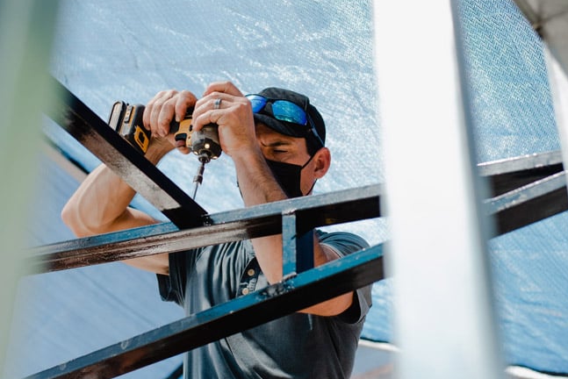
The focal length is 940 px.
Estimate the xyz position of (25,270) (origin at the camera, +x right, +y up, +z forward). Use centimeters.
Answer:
(-13, -4, 46)

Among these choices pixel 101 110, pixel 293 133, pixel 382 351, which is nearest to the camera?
pixel 293 133

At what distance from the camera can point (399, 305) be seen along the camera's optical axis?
0.51m

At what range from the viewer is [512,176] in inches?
54.2

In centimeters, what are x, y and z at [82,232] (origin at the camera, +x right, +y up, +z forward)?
(-48, -10, 221)

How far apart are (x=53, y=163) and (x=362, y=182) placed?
37.1 inches

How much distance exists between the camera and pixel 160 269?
215 centimetres

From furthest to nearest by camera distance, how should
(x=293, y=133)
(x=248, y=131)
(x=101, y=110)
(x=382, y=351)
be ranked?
(x=382, y=351) > (x=101, y=110) > (x=293, y=133) > (x=248, y=131)

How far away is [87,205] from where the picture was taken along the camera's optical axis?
2.21 m

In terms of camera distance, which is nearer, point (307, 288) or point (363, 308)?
point (307, 288)

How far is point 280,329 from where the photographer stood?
1839 millimetres

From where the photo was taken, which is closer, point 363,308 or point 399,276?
point 399,276

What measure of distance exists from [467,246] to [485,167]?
0.91 metres

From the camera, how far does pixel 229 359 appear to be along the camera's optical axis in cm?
184

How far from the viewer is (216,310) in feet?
4.42

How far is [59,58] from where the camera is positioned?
547 millimetres

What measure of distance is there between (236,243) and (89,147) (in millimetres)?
653

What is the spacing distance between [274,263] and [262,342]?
0.23 meters

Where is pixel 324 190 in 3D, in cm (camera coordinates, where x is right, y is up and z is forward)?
(10, 0, 236)

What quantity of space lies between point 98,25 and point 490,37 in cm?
92

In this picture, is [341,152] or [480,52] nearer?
[480,52]

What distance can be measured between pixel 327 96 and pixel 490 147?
1.24 feet

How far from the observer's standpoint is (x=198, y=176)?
1.65m
